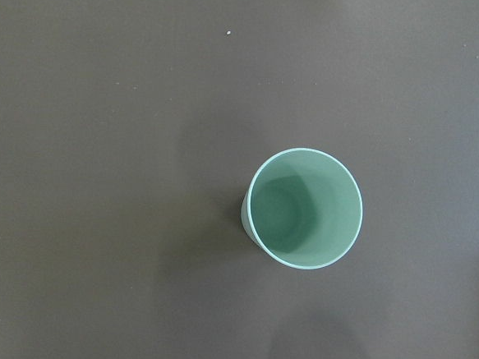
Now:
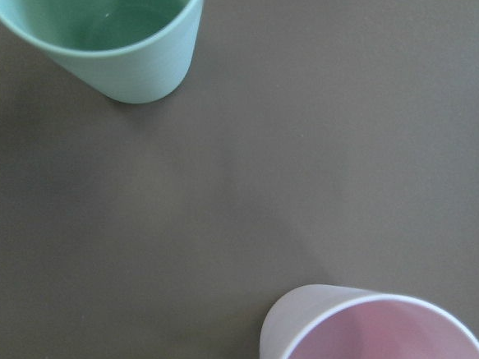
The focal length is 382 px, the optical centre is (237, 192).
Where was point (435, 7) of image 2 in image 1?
[453, 201]
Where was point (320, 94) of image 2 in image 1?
[380, 250]
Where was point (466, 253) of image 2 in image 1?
out of view
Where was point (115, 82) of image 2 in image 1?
[289, 259]
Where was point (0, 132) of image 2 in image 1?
[186, 256]
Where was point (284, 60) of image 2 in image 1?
[361, 226]
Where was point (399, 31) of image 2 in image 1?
[430, 214]
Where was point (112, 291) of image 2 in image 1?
out of view
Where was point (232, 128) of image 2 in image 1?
[325, 267]
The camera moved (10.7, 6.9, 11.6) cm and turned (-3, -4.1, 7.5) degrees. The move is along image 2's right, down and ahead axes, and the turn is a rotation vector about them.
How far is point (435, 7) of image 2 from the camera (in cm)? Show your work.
Same point in image 1: (453, 201)
Lens distortion: small
With the camera's turn undone = (453, 201) rotated by (3, 4.1, -7.5) degrees = (489, 150)
Shift in y = 150 - 7 = 143 px
Pixels from centre = 150 - 192 = -42 px
Depth = (focal length × move down - pixels from centre × move ahead) / shift = (382 × 6.9 - (-42) × 11.6) / 143 = (2635.8 - (-487.2)) / 143 = 3123 / 143 = 21.8 cm
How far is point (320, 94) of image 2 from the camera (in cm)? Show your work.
Same point in image 1: (380, 250)
Lens distortion: small
With the camera's turn undone = (380, 250) rotated by (3, 4.1, -7.5) degrees = (416, 210)
Shift in y = 210 - 94 = 116 px
Pixels from centre = 210 - 192 = 18 px
Depth = (focal length × move down - pixels from centre × move ahead) / shift = (382 × 6.9 - 18 × 11.6) / 116 = (2635.8 - 208.8) / 116 = 2427 / 116 = 20.9 cm
